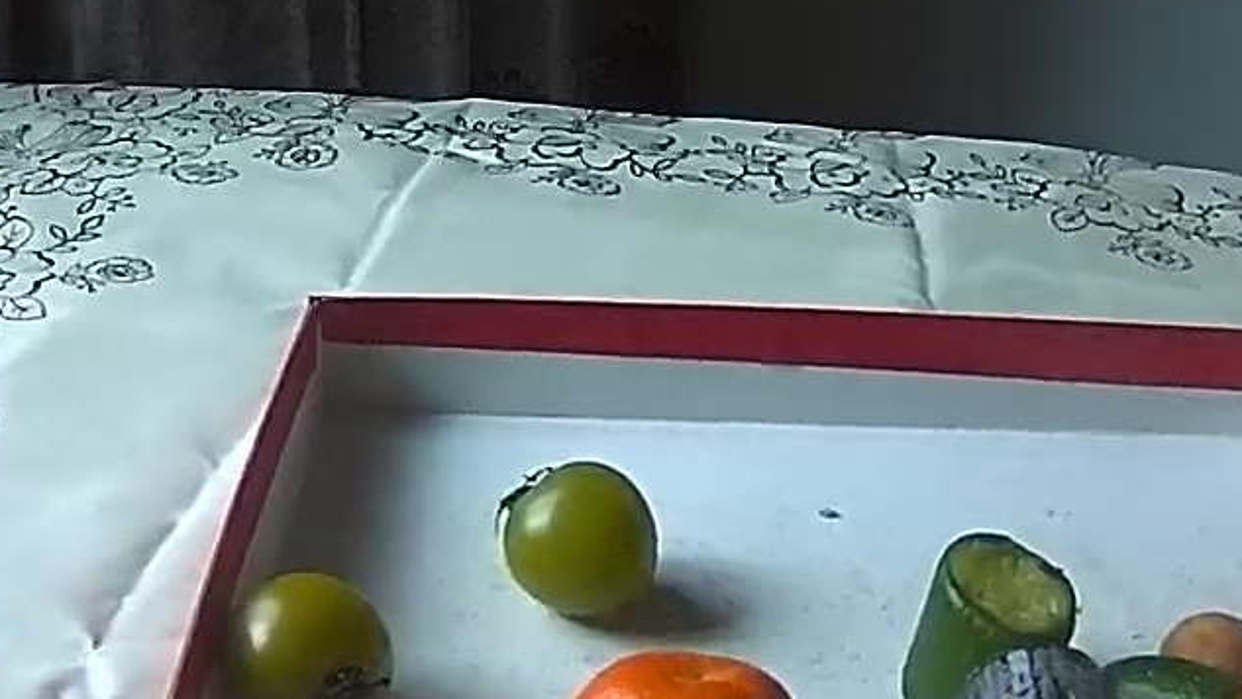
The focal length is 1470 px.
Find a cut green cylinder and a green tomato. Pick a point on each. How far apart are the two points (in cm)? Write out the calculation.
Cut green cylinder: pixel (995, 595), depth: about 29.0 cm
Green tomato: pixel (581, 540), depth: about 31.8 cm
Offset in the image plane: about 8.6 cm
Depth offset = 31.8 - 29.0 = 2.8 cm
Straight-line distance = sqrt(offset in the image plane^2 + depth offset^2) = sqrt(8.6^2 + 2.8^2) = 9.0 cm
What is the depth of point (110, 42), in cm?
79.2
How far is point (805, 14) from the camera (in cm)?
131.1
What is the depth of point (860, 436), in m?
0.403
